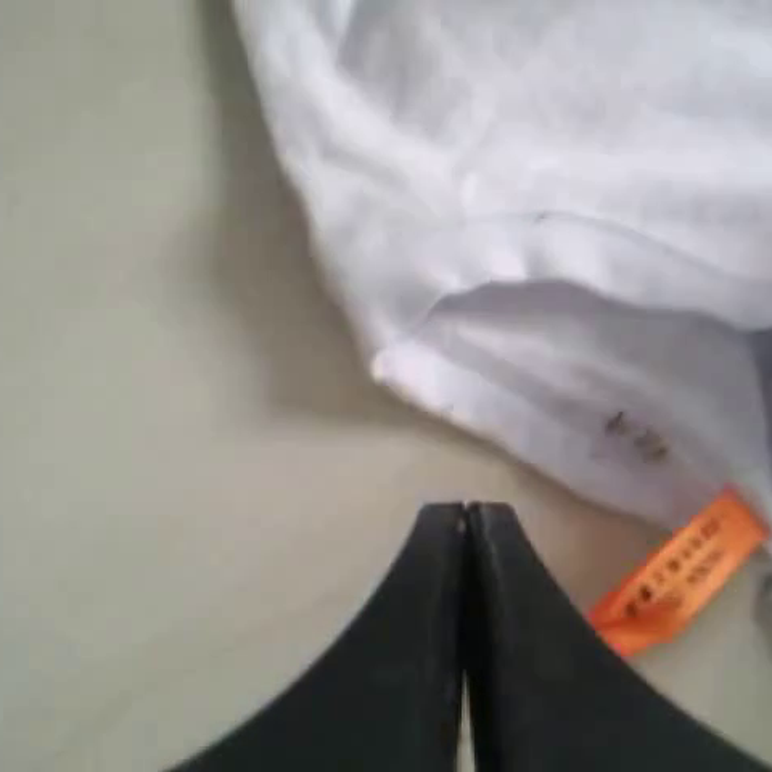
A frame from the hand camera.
Question: The gripper needs to line up with the tag at pixel 679,576; what side-to-side move does that take?
Answer: right by 43 mm

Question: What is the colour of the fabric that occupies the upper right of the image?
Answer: The fabric is white.

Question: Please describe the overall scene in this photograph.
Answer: A piece of fabric with a hemmed edge lies on a plain, light surface, with a small printed label at its lower right. The dark, tapered jaws of a gripper extend into view from the bottom of the image.

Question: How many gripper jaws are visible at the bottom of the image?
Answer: Two gripper jaws are visible.

